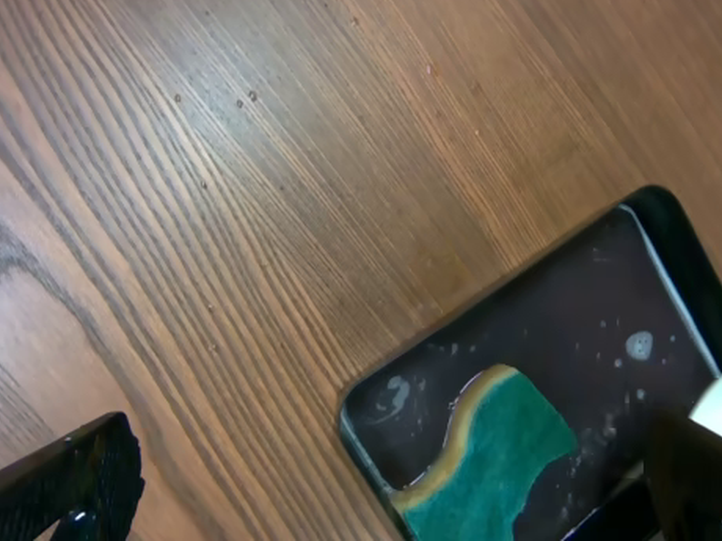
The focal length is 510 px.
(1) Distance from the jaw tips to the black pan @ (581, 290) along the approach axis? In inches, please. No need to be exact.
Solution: 9in
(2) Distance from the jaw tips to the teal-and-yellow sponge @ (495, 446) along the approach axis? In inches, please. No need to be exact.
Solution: 6in
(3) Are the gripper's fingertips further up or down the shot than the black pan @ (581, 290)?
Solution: Down
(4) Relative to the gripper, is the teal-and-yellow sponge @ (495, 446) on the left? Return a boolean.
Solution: False
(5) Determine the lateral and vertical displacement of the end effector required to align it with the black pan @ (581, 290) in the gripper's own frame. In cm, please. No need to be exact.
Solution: Right: 13cm, down: 10cm
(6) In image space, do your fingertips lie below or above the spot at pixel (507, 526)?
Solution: Above
